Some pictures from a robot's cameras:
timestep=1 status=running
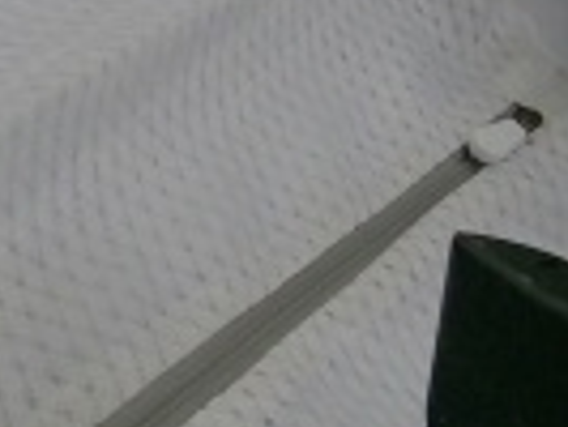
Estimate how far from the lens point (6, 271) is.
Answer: 7.5 in.
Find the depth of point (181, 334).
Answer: Somewhere near 8.0 in.
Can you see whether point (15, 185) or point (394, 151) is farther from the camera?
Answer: Point (394, 151) is deeper.
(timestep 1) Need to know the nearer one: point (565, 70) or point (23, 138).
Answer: The nearer one is point (23, 138).
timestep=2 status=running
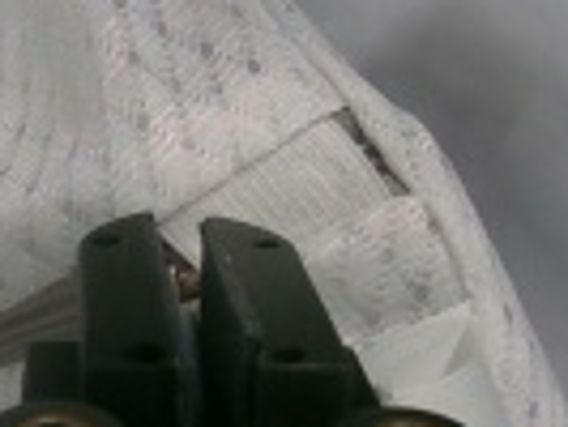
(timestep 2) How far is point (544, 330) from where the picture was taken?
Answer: 9.5 in from the camera.
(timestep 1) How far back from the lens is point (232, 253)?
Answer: 8.7 in, roughly.
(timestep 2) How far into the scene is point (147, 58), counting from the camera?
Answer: Estimated at 6.0 in.
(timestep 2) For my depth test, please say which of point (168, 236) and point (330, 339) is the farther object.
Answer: Point (168, 236) is further.
